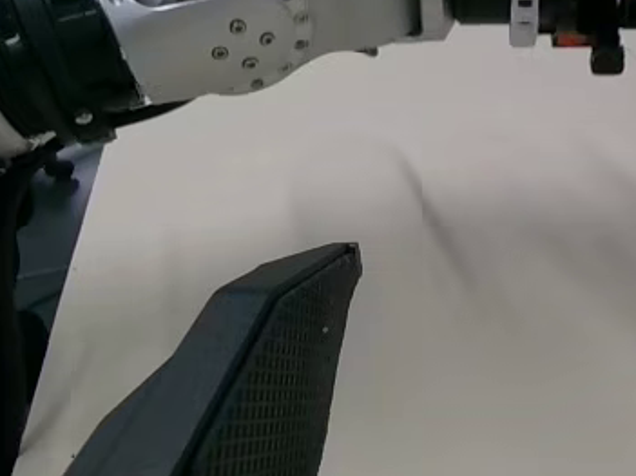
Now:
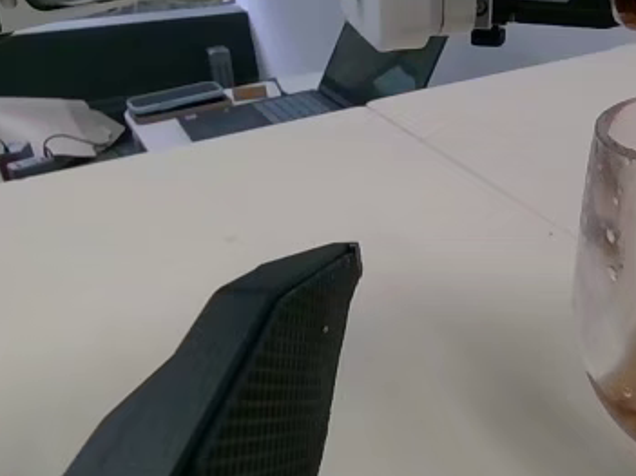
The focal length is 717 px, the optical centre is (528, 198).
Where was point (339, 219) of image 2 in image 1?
[505, 113]
